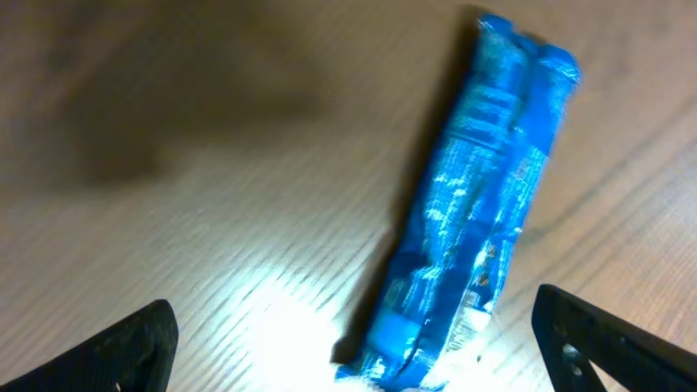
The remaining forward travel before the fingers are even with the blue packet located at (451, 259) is 2.6 inches.
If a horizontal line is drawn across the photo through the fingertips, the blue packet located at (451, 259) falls above it.
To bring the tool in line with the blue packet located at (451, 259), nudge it right.
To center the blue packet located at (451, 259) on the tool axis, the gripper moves 1.9 inches to the right and 1.0 inches down.
